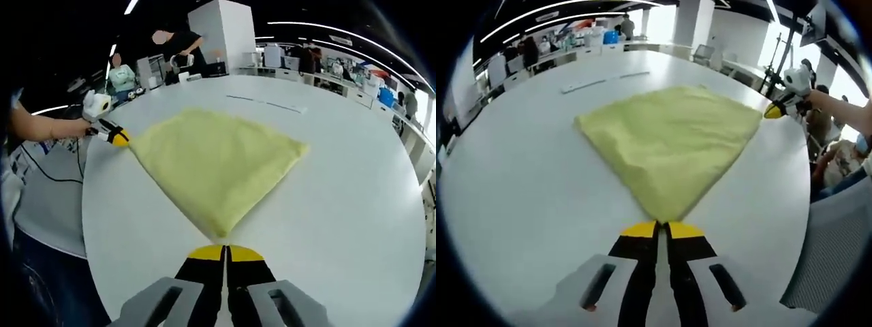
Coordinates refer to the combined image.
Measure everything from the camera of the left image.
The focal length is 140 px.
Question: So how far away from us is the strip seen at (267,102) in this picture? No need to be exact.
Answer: 40 cm

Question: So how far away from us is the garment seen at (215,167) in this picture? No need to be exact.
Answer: 21 cm

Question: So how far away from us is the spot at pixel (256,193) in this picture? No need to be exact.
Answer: 16 cm

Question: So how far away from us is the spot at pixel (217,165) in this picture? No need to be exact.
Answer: 21 cm

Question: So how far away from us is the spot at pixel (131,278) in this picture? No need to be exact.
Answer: 11 cm

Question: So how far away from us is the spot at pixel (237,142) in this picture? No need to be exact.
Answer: 24 cm

